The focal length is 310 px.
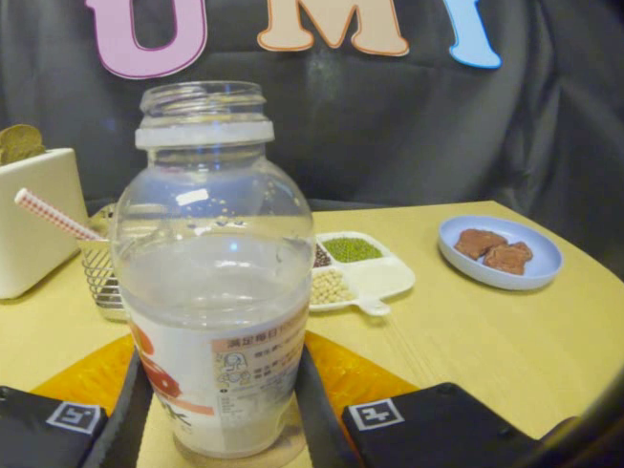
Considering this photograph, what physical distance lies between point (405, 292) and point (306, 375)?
23.3 centimetres

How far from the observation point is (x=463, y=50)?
1.812 feet

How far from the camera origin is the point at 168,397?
0.10 meters

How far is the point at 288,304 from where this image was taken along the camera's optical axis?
91mm

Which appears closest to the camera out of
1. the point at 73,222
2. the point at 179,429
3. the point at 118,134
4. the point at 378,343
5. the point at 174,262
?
the point at 174,262

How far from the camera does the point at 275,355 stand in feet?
0.31

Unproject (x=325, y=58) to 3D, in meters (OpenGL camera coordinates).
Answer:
(0.049, 0.389, -0.529)

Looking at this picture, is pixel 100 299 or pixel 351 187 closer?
pixel 100 299

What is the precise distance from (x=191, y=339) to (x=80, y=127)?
0.70 meters

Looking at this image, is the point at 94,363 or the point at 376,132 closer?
the point at 94,363

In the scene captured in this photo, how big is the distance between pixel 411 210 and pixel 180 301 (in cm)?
55.2

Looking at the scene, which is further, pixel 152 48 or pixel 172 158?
pixel 152 48

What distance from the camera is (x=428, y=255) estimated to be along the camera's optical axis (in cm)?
40.4

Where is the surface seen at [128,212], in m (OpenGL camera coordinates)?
(-0.052, 0.007, -0.079)

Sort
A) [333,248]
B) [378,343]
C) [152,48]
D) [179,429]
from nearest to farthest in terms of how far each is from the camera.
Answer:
[179,429] → [378,343] → [333,248] → [152,48]

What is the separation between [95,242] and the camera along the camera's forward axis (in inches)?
7.71

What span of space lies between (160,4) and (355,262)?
0.67 meters

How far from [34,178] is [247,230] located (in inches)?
13.06

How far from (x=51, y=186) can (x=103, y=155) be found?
0.34 meters

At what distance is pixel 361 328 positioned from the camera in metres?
0.27

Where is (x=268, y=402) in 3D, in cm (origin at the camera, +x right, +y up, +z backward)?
(-1.2, -7.5, -10.4)

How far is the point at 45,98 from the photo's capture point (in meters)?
0.46

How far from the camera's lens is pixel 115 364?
3.72 inches
